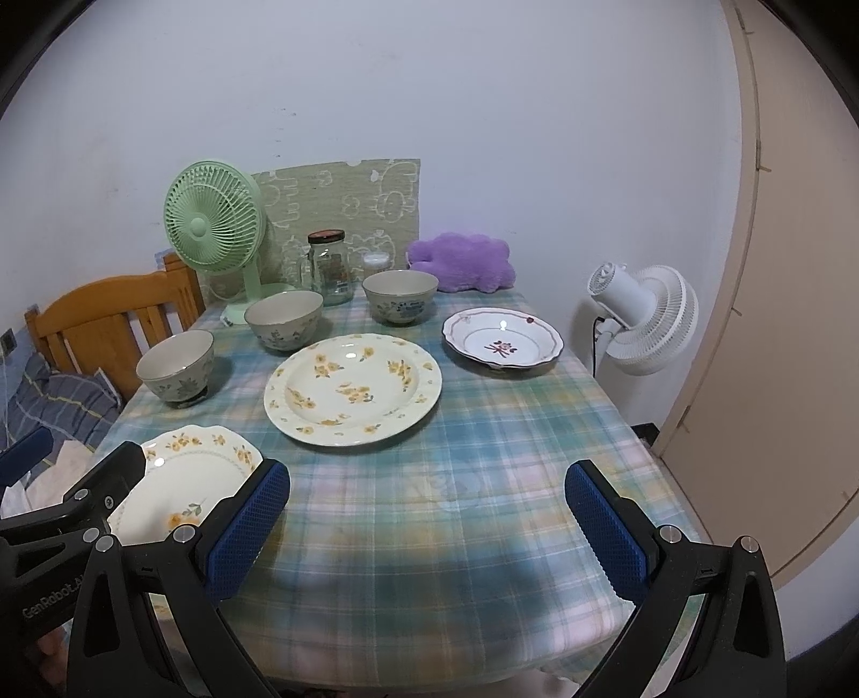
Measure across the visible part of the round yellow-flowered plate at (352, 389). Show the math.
Real span ≈ 20.1 cm
Edges: (263, 403), (441, 377)
Span in the image = √((441 − 263)² + (403 − 377)²) = 180 px
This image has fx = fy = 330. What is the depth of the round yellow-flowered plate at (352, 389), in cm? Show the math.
Depth = focal length × real span / span in the image = 330 × 20.1 / 180 = 36.9 cm
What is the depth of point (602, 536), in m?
0.075
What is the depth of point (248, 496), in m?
0.079
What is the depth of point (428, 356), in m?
0.407
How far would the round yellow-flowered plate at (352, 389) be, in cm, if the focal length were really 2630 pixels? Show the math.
Depth = focal length × real span / span in the image = 2630 × 20.1 / 180 = 293.7 cm
